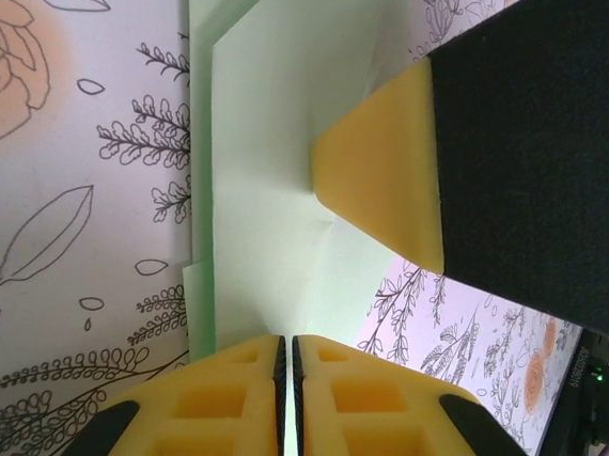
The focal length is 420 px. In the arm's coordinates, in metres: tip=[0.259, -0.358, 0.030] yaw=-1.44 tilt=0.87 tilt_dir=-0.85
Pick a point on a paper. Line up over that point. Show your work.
Paper: at (62, 113)
Going straight down, the gripper lands at: (251, 338)
Error right in the picture: about -0.042 m
Error up in the picture: about 0.051 m
Picture right, in the arm's axes = (cos(yaw), sin(yaw)) = (cos(-1.44), sin(-1.44)) = (0.130, -0.991)
Picture up, in the arm's axes = (-sin(yaw), cos(yaw)) = (0.991, 0.130)
Move = error right * picture right + error up * picture up = -0.042 * (0.130, -0.991) + 0.051 * (0.991, 0.130) = (0.045, 0.048) m
Target = tip + move = (0.259, -0.358) + (0.045, 0.048) = (0.304, -0.310) m
Length of the move = sqrt(0.045^2 + 0.048^2) = 0.066 m
Lined up to begin with (within 0.02 m)? 0.066 >= 0.02, so no
